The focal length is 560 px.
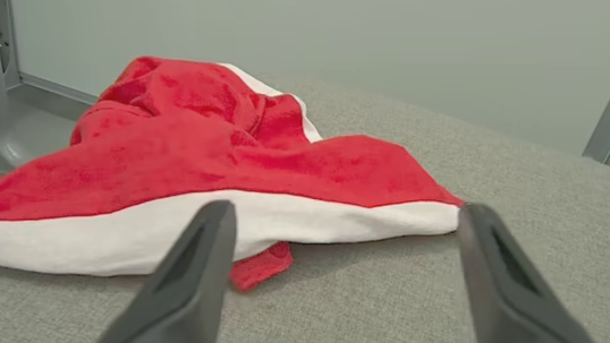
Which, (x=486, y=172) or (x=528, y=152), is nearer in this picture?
(x=486, y=172)

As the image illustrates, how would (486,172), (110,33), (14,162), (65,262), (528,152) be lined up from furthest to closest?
(110,33) > (14,162) > (528,152) > (486,172) > (65,262)

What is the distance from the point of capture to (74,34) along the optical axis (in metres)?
0.983

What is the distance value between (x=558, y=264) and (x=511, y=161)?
0.134m

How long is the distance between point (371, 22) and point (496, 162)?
1.401ft

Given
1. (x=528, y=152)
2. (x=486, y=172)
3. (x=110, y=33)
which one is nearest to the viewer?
(x=486, y=172)

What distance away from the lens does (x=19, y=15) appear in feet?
3.297

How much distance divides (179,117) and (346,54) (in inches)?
21.92

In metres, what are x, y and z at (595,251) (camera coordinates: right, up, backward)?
(0.184, -0.051, -0.340)

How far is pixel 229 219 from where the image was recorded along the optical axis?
10.1 centimetres

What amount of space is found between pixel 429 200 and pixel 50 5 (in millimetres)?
879

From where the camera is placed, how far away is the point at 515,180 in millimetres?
407

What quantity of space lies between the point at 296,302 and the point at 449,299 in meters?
0.081

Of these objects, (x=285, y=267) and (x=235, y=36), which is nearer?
(x=285, y=267)

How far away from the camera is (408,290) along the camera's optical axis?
0.952ft

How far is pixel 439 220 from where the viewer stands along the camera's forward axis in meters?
0.309

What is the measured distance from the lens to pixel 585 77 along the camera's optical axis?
0.735 meters

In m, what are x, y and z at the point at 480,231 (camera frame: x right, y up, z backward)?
(0.030, -0.010, -0.095)

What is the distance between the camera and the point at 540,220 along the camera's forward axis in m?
0.362

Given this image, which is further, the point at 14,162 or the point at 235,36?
the point at 235,36

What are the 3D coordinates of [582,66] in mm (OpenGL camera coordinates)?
(371, 142, -729)

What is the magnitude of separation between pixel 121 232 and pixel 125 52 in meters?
0.767

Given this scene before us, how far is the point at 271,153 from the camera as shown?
12.61 inches
